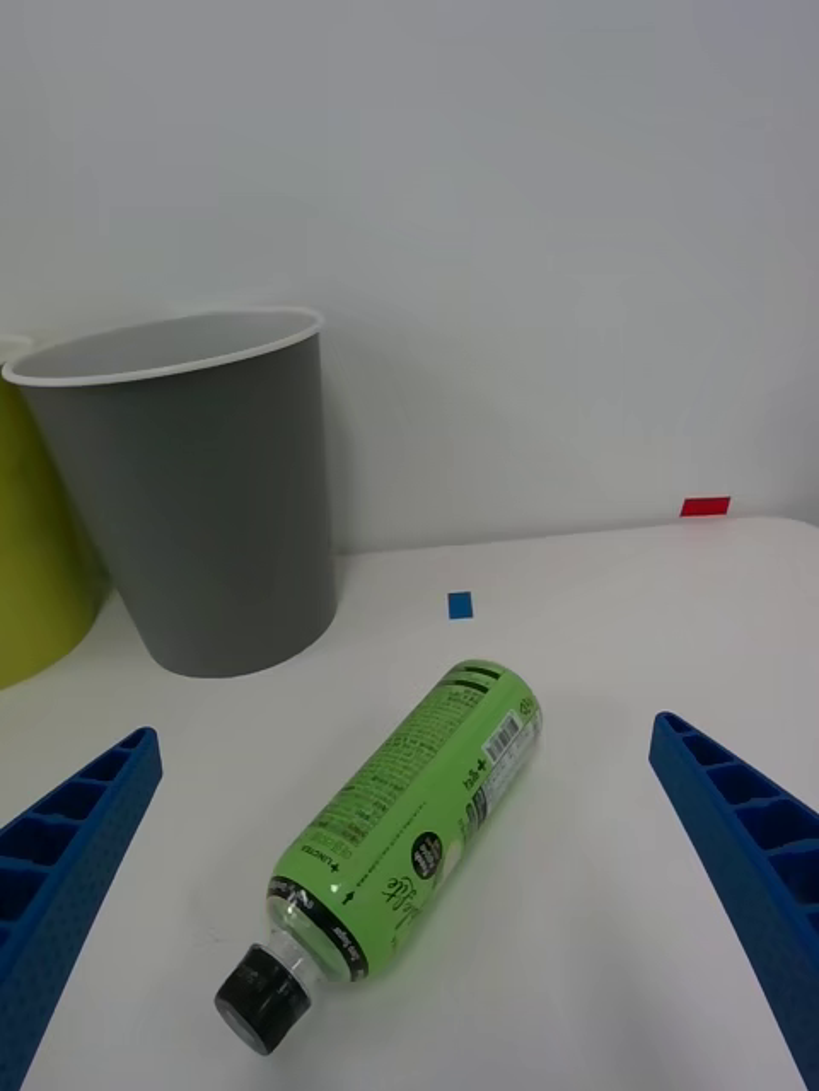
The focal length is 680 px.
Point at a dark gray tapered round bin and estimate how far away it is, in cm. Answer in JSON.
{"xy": [203, 474], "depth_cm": 40.2}
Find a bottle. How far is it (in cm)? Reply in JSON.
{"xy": [345, 895], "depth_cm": 26.6}
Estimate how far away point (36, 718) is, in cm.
46.9
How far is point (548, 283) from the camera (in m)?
0.527
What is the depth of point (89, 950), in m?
0.316
